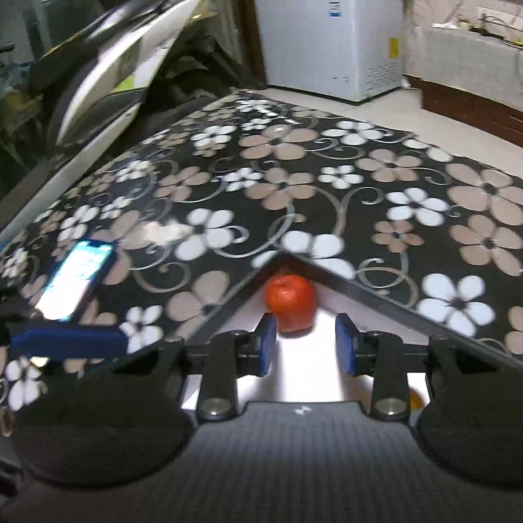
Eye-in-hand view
<question>How far off is the red fruit at (x=291, y=300) from whoever took this picture?</question>
<answer>17.2 cm</answer>
<question>What gripper opening do I need for the red fruit at (x=291, y=300)?</question>
<answer>3.0 cm</answer>
<question>Work out how far the black flowery cloth at (x=476, y=248) is from the camera's viewpoint.</question>
<answer>22.3 cm</answer>
